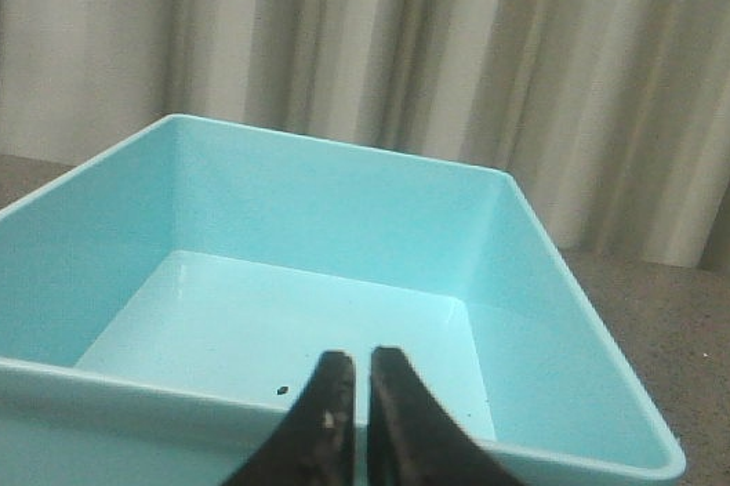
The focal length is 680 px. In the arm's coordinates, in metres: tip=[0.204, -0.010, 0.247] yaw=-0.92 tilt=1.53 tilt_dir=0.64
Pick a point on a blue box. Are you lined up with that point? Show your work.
Blue box: pixel (116, 327)
Spot straight below the gripper: below the image
Error right in the image ≈ -0.103 m
Error up in the image ≈ 0.244 m
Image right, in the arm's axes = (cos(yaw), sin(yaw)) = (cos(-0.92), sin(-0.92)) = (0.606, -0.796)
Image up, in the arm's axes = (-sin(yaw), cos(yaw)) = (0.796, 0.606)
Move = error right * image right + error up * image up = -0.103 * (0.606, -0.796) + 0.244 * (0.796, 0.606) = (0.132, 0.230) m
New position = tip + move = (0.204, -0.010) + (0.132, 0.230) = (0.336, 0.220) m
Length of the move = sqrt(0.132^2 + 0.230^2) = 0.265 m
Lined up (within 0.02 m)? 0.265 >= 0.02, so no
